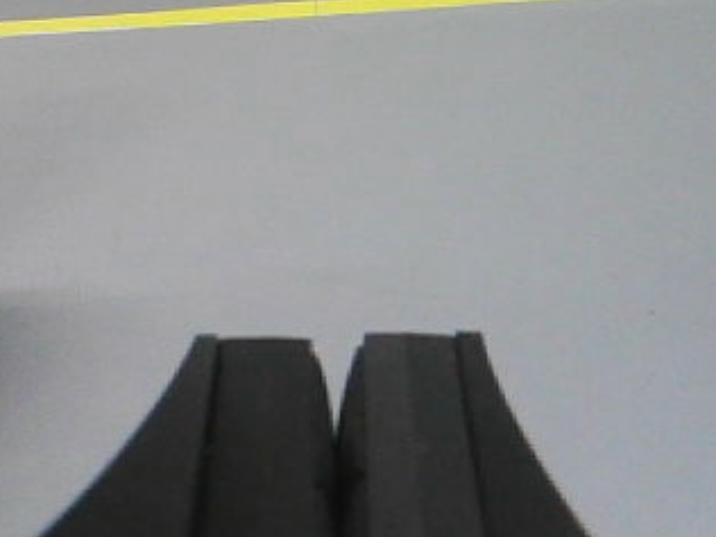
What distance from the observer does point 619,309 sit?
1.319 m

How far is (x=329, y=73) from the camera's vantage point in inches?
68.10

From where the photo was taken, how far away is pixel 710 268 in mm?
1354

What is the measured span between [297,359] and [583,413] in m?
1.115

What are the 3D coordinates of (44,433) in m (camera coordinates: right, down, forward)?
(-0.342, 0.178, 1.254)

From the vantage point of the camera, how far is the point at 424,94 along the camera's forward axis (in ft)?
5.464

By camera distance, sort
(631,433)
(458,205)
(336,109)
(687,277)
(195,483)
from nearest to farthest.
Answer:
(195,483) < (631,433) < (687,277) < (458,205) < (336,109)

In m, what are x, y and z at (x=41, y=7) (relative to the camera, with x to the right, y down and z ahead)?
(-0.567, -0.465, 1.968)

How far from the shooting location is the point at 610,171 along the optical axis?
149.9 cm

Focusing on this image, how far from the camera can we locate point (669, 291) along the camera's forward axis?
133.4 centimetres

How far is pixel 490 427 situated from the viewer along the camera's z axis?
0.120 metres

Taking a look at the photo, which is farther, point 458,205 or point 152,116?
point 152,116

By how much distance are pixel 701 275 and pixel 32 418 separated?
784 mm

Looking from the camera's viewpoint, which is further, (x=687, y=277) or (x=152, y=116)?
(x=152, y=116)

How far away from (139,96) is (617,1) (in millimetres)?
791

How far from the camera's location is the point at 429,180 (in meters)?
1.517

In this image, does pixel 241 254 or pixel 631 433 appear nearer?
pixel 631 433

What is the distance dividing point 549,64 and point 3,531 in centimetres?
101.2

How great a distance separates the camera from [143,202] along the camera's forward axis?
1535mm

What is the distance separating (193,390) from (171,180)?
4.803 feet

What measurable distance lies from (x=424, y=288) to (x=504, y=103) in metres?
0.400

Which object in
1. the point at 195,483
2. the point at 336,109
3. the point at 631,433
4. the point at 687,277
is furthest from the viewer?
the point at 336,109

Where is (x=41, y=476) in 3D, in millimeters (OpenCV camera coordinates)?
(-331, 216, 1213)
